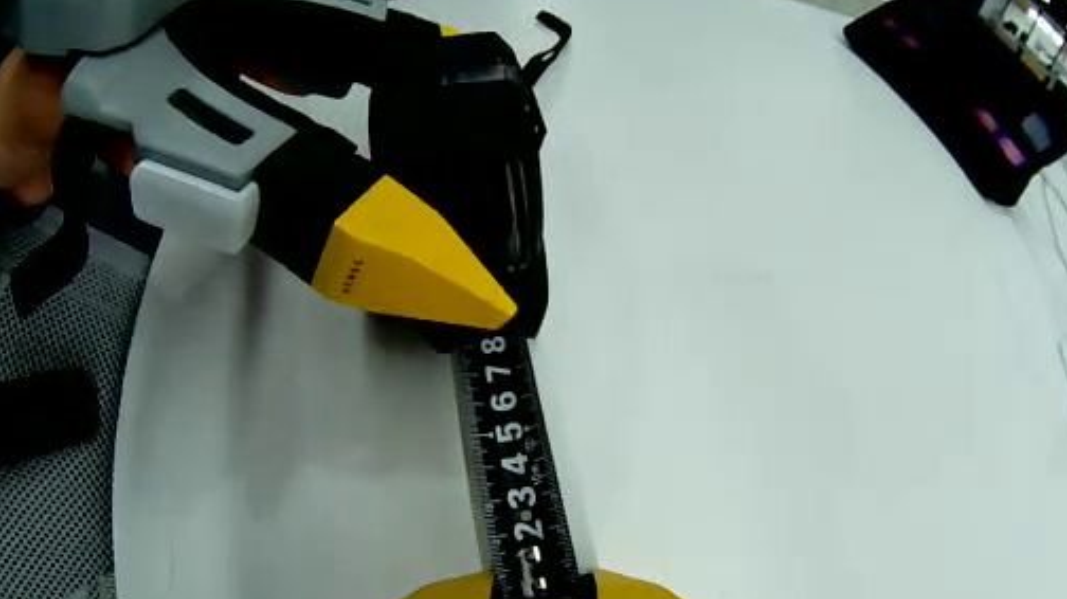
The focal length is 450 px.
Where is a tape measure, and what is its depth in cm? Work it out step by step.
Position in the image: (511, 468)
Edge pixels: (471, 482), (554, 463)
Apparent size = sqrt((554 - 471)^2 + (482 - 463)^2) = 85 px
Real size: about 2.3 cm
Depth = focal length * real size / apparent size = 450 * 2.3 / 85 = 12.2 cm
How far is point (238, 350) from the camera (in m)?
0.160
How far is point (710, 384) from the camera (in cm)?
15.0
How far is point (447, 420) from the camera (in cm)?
14.8
